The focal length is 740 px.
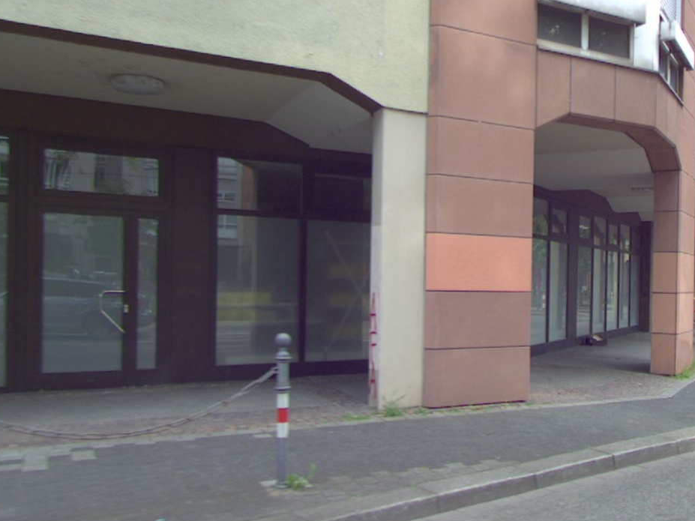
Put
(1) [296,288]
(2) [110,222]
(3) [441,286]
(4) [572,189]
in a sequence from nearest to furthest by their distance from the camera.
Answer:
(3) [441,286], (2) [110,222], (1) [296,288], (4) [572,189]

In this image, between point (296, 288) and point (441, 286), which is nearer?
point (441, 286)

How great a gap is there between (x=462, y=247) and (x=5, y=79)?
5347 millimetres

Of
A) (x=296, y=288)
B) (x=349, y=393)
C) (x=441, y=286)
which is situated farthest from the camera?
(x=296, y=288)

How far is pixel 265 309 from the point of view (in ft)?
33.8

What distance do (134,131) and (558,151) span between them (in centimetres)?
616

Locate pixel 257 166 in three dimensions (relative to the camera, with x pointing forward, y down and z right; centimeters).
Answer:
(1152, -135, -129)

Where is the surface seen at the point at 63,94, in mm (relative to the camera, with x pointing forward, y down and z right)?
(9436, -1878, -3281)

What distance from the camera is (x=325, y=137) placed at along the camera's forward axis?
32.6ft

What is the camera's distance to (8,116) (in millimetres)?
9239

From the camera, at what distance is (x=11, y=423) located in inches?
284

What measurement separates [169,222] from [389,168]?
3.31 m

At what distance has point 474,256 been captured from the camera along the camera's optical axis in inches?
323

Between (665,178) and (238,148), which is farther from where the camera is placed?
(665,178)

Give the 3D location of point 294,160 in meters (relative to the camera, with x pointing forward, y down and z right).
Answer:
(10.46, -1.32, -0.69)

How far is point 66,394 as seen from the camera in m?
8.87

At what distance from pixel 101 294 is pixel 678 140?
799cm

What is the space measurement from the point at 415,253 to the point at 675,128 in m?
4.68

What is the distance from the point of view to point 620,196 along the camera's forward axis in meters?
17.2

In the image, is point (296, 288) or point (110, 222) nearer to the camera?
point (110, 222)

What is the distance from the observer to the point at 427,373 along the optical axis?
8.03m

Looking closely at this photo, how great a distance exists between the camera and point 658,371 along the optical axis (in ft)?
35.6

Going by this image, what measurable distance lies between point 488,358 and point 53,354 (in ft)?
16.9
